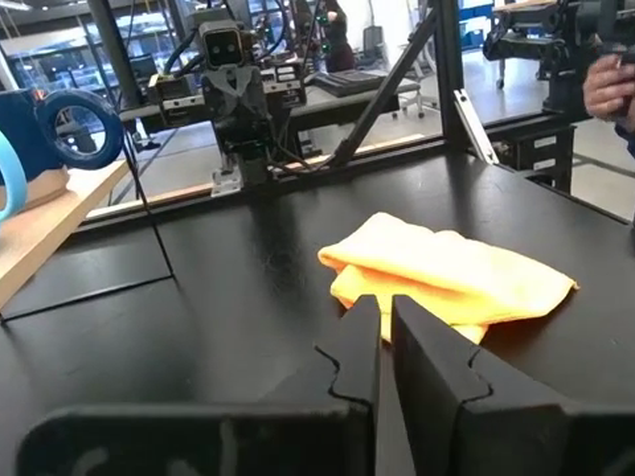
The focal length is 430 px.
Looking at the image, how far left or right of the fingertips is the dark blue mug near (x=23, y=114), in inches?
Left by 10.4 in.
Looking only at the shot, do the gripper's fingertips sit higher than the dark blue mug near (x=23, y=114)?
No.
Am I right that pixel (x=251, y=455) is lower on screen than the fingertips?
Yes.
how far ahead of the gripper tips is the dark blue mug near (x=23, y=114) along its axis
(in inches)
9.8 in.
